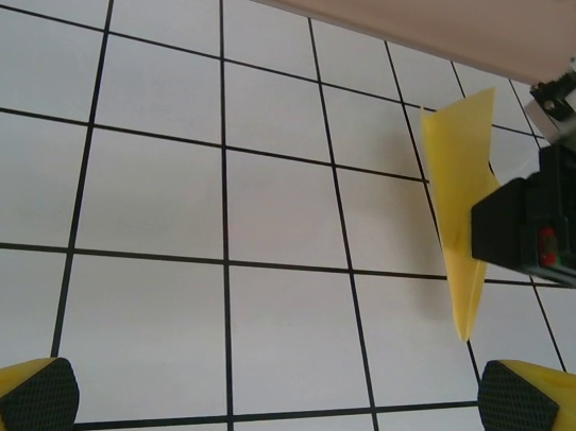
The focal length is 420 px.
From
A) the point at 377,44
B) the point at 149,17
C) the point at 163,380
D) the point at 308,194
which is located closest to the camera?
the point at 163,380

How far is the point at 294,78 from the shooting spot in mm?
411

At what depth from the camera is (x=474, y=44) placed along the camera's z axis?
562 millimetres

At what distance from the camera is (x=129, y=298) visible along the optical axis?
0.25m

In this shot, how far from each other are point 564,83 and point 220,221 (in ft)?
0.78

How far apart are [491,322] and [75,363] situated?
321mm

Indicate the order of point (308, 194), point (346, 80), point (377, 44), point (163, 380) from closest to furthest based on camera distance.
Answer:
1. point (163, 380)
2. point (308, 194)
3. point (346, 80)
4. point (377, 44)

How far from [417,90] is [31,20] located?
38.1 centimetres

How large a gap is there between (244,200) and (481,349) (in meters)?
0.23

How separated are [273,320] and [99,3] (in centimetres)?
30.7

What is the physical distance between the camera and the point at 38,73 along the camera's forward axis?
30.4cm

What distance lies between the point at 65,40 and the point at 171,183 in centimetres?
14.9

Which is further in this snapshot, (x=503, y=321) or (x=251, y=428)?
(x=503, y=321)

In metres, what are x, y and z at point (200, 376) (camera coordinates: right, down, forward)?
(-0.053, 0.097, 0.248)

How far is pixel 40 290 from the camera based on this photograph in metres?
0.24

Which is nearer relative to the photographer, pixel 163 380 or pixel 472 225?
pixel 163 380

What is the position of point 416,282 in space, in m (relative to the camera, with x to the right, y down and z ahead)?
(0.105, 0.056, 0.348)

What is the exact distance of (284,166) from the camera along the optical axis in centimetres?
35.3

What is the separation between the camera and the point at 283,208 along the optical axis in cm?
33.2

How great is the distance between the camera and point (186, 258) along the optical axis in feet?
0.92

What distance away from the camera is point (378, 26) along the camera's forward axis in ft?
1.70

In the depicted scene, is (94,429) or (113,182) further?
(113,182)

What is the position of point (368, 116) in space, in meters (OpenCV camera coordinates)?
(0.080, -0.099, 0.426)
